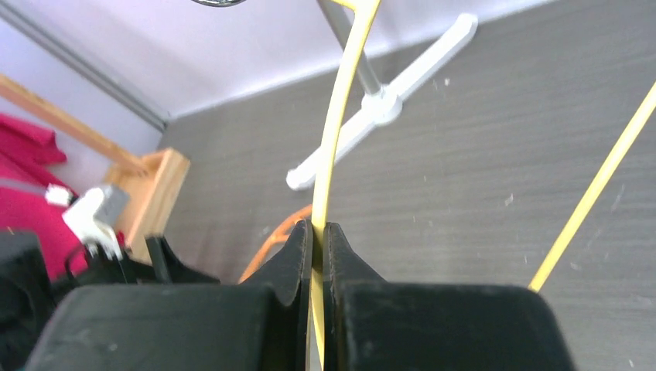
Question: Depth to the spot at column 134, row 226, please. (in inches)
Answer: Around 24 inches

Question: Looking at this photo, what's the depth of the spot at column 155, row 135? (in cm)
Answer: Around 91 centimeters

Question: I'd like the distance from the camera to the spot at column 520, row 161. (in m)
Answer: Around 0.38 meters

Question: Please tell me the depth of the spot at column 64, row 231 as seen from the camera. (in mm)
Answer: Around 573 millimeters

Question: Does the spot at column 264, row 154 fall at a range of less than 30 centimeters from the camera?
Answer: No

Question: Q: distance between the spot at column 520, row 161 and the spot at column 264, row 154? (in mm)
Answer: Around 410 millimeters

